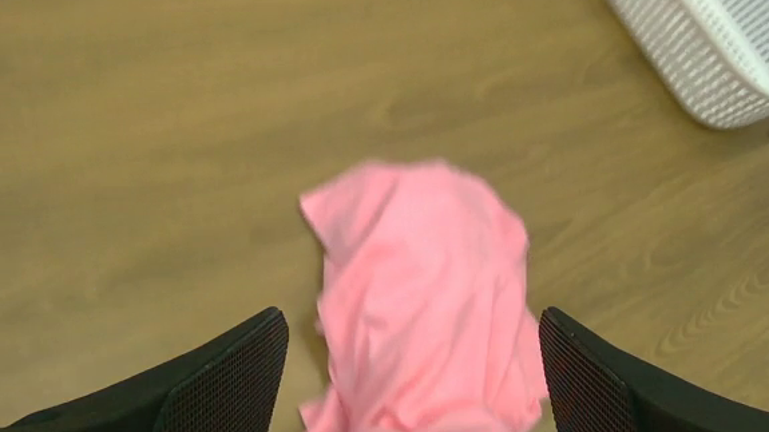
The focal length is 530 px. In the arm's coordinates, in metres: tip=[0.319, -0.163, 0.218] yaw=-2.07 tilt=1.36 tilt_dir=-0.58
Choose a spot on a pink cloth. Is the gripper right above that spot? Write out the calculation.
Pink cloth: pixel (429, 407)
Spot straight below the gripper: (305, 418)
Error right in the image ≈ 0.065 m
Error up in the image ≈ 0.002 m
Image right, in the arm's axes = (cos(yaw), sin(yaw)) = (cos(-2.07), sin(-2.07)) = (-0.479, -0.878)
Image up, in the arm's axes = (-sin(yaw), cos(yaw)) = (0.878, -0.479)
Move = error right × image right + error up × image up = 0.065 × (-0.479, -0.878) + 0.002 × (0.878, -0.479) = (-0.029, -0.058) m
Target = tip + move = (0.319, -0.163) + (-0.029, -0.058) = (0.290, -0.221) m
Length of the move = √((-0.029)² + (-0.058)²) = 0.065 m
Lined up (within 0.02 m)? 0.065 ≥ 0.02, so no
